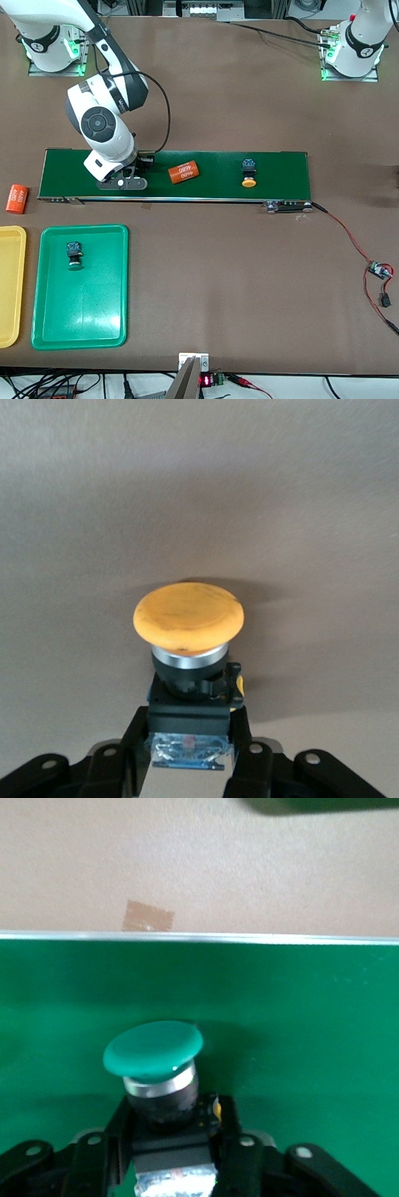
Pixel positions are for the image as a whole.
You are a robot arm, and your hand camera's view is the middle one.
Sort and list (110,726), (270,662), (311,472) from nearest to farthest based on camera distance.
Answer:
(311,472) < (270,662) < (110,726)

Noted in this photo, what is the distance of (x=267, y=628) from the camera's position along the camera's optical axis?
141 mm

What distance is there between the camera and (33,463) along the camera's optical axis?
4.65 inches

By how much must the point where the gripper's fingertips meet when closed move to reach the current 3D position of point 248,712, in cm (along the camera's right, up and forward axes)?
(2.9, 0.5, 0.1)

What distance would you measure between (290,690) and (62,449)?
5.55 inches

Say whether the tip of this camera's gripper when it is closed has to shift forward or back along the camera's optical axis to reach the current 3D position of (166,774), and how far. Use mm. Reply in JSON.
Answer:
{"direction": "forward", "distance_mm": 27}

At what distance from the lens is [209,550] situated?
128 millimetres

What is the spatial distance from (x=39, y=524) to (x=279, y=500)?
0.093 metres

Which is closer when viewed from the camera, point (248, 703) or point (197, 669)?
point (197, 669)

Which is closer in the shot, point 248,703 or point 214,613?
point 214,613

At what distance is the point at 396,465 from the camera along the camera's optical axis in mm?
109

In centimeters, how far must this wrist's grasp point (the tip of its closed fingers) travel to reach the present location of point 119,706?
3.9

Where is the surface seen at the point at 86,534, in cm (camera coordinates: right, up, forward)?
(-4.5, 2.5, 12.9)

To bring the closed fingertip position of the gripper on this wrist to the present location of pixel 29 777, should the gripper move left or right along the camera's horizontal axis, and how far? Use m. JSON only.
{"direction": "left", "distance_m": 0.050}

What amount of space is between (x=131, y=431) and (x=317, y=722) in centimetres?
15.8

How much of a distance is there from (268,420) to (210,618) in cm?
6.9

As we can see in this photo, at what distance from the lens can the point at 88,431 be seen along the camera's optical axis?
112mm

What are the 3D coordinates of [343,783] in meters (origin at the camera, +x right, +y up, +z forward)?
(0.043, -0.055, 0.093)

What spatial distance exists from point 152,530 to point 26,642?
84mm

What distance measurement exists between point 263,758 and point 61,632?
10.2cm

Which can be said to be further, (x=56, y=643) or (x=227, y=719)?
(x=56, y=643)

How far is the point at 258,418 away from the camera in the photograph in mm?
106

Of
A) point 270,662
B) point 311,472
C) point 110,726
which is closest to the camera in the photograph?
point 311,472

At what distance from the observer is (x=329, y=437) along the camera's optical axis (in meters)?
0.107

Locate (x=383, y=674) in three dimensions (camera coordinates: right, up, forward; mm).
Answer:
(87, -36, 148)

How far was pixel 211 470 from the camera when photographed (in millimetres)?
114

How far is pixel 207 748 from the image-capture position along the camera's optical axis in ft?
0.437
